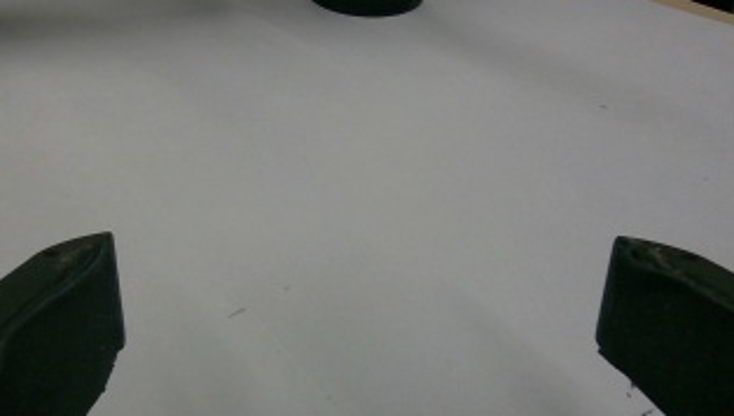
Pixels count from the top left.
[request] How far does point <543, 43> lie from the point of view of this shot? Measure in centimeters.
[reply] 32.9 cm.
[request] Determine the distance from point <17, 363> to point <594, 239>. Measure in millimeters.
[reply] 199 mm.
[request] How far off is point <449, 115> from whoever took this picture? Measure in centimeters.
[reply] 26.2 cm.
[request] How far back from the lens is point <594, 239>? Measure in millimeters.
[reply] 207 mm.
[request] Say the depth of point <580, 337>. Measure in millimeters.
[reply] 173 mm.
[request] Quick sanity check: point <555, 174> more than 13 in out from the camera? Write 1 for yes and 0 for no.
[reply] 0
